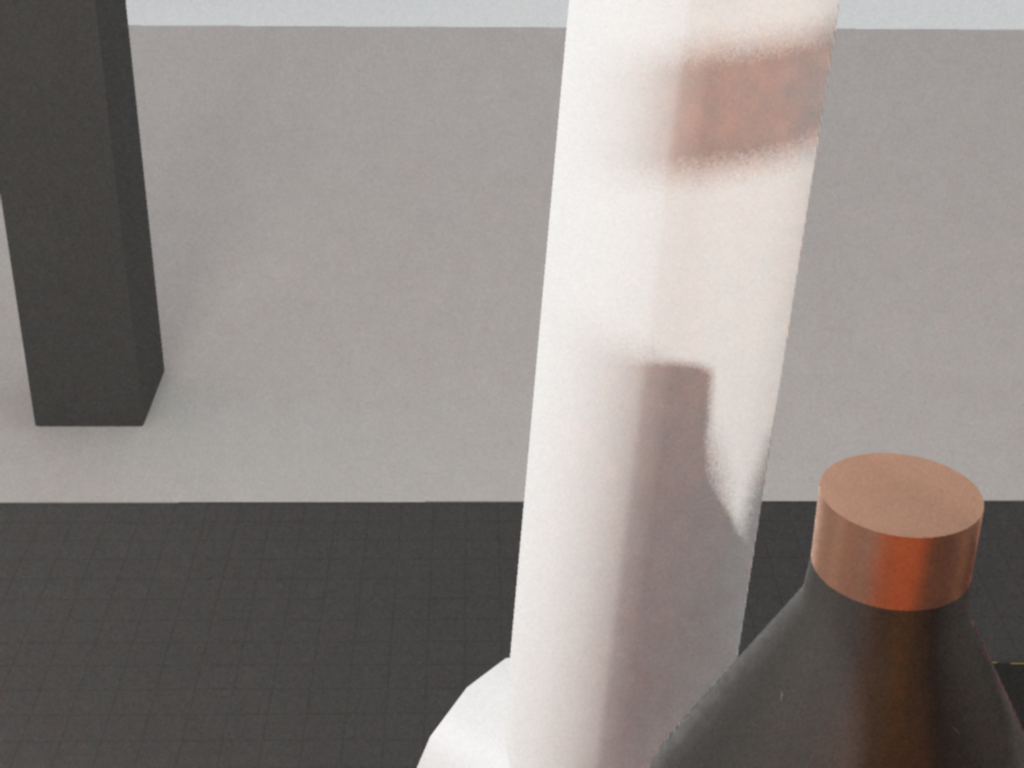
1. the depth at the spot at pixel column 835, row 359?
276 centimeters
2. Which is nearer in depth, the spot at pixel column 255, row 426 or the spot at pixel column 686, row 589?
The spot at pixel column 686, row 589
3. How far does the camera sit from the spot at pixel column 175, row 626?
77 centimeters
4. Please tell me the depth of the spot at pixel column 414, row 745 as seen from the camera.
69 centimeters
